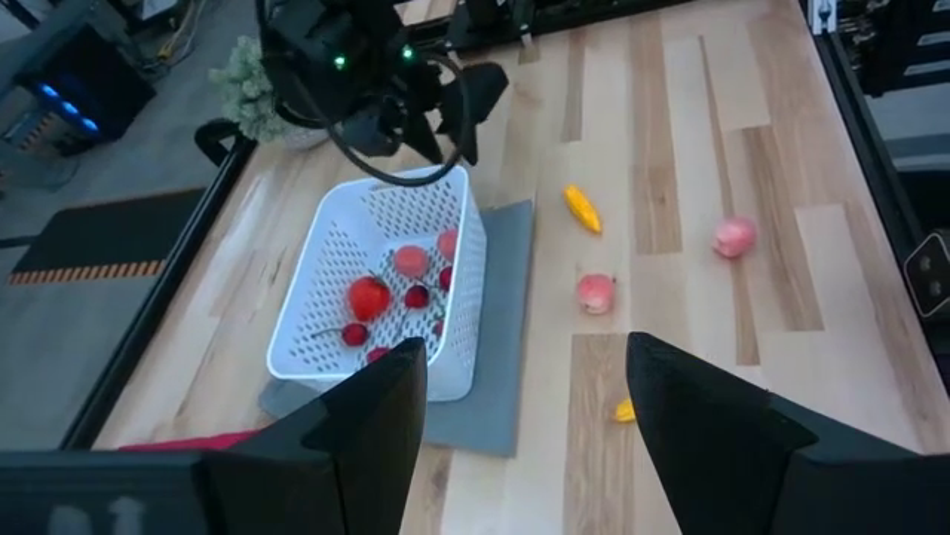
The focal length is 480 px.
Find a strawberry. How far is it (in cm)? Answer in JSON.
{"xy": [367, 294], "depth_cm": 44.3}
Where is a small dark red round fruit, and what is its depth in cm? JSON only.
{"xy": [354, 333], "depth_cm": 43.9}
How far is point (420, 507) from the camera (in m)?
0.357
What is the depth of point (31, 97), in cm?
290.3
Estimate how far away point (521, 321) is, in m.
0.409
